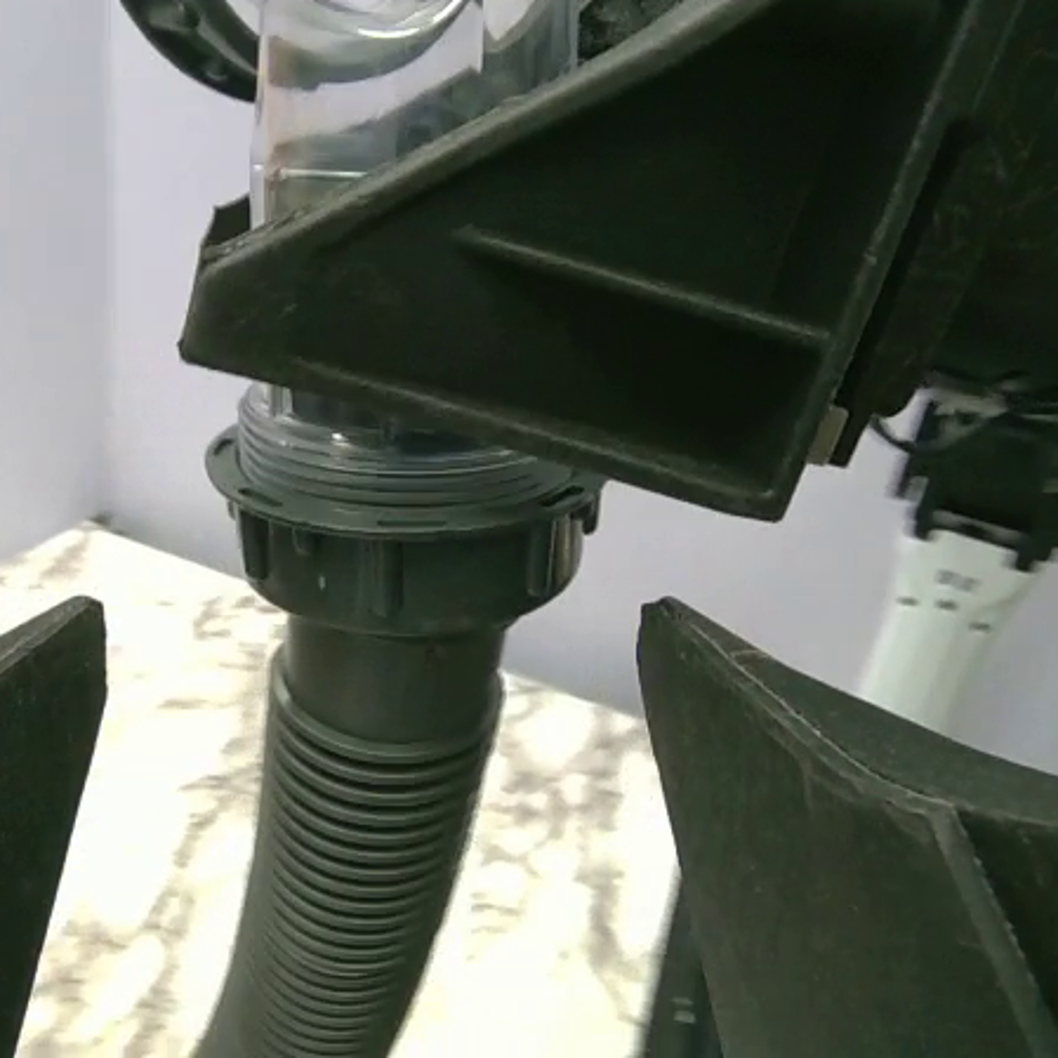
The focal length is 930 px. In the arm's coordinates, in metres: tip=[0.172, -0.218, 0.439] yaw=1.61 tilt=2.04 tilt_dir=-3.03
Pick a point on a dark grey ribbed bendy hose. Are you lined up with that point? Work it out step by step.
Dark grey ribbed bendy hose: pixel (359, 870)
Spot straight below the gripper: (372, 620)
Error right in the picture: about 0.004 m
Error up in the picture: about -0.002 m
Picture right, in the arm's axes = (cos(yaw), sin(yaw)) = (cos(1.61), sin(1.61)) = (-0.039, 0.999)
Picture up, in the arm's axes = (-sin(yaw), cos(yaw)) = (-0.999, -0.039)
Move = error right * picture right + error up * picture up = 0.004 * (-0.039, 0.999) + (-0.002) * (-0.999, -0.039) = (0.002, 0.004) m
Target = tip + move = (0.172, -0.218) + (0.002, 0.004) = (0.174, -0.214) m
Distance to move = sqrt(0.002^2 + 0.004^2) = 0.004 m
Lined up (within 0.02 m)? 0.004 < 0.02, so yes
